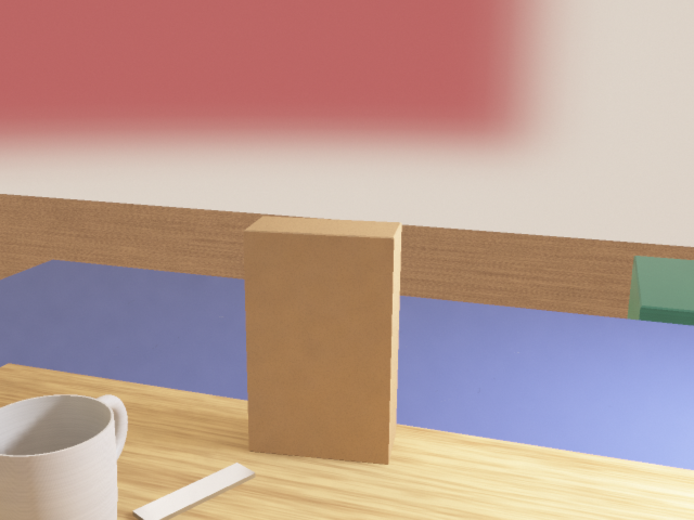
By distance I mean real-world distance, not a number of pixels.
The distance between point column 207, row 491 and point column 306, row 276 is 0.154 m.
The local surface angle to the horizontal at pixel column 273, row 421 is 90°.
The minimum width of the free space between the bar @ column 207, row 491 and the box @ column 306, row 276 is 0.022 m.
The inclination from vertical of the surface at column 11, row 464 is 0°.
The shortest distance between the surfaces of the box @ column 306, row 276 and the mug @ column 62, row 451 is 0.083 m.
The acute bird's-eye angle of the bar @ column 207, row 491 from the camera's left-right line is 46°.
